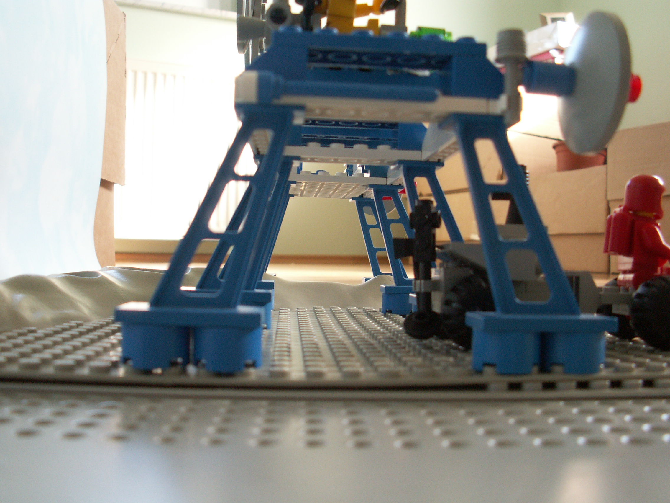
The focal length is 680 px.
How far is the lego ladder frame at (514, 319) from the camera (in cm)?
16.3
